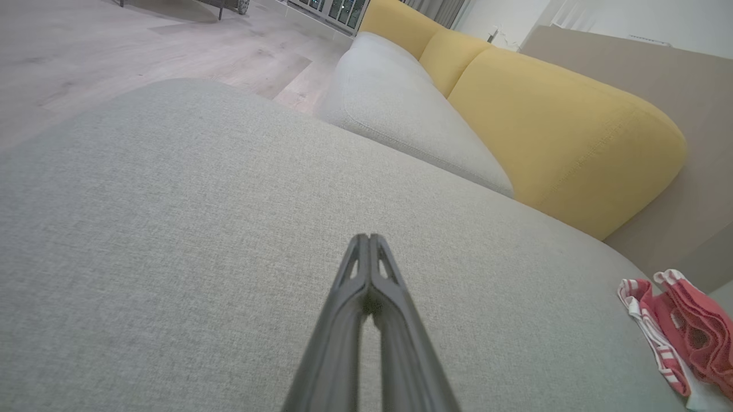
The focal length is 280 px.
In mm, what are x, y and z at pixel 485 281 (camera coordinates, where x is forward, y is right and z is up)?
(288, 125, -84)

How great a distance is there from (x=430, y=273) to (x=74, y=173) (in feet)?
0.980

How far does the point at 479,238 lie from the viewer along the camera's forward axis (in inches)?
13.51

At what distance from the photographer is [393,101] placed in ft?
2.564

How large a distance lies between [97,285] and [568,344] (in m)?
0.388

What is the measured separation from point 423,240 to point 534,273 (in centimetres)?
15.9

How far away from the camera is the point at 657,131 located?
612mm

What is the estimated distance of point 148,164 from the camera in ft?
0.756

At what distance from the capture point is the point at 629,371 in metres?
0.287

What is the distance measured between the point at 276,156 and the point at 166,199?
119mm

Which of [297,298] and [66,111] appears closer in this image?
[297,298]

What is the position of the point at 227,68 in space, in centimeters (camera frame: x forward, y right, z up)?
(135.4, -67.1, 63.9)

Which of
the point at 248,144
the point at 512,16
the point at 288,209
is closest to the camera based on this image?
the point at 288,209

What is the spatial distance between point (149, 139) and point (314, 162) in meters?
0.159

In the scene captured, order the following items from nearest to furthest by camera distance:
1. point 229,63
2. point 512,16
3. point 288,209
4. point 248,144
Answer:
point 288,209 < point 248,144 < point 229,63 < point 512,16

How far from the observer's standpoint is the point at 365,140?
45.0 centimetres

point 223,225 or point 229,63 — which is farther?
point 229,63

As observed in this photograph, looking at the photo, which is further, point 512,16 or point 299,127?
point 512,16

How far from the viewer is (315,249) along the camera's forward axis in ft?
0.744

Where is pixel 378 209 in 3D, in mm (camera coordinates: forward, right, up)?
(301, 15, -11)

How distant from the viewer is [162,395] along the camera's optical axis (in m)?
0.132

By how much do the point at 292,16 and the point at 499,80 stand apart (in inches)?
106.96

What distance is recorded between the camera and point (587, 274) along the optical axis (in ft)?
1.326
